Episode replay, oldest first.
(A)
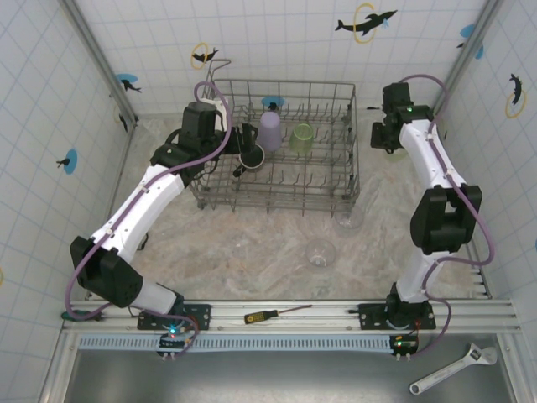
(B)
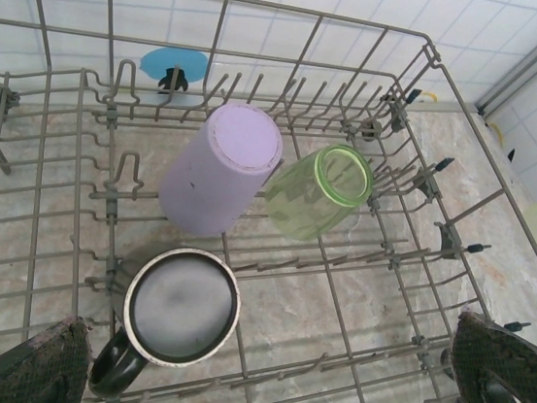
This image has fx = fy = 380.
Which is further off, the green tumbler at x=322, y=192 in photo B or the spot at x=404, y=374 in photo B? spot at x=404, y=374 in photo B
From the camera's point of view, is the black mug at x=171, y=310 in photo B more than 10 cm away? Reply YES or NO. YES
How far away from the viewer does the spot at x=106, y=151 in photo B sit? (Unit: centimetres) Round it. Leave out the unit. 43
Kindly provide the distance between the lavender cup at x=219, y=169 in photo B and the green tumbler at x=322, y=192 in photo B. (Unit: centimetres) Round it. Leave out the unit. 11
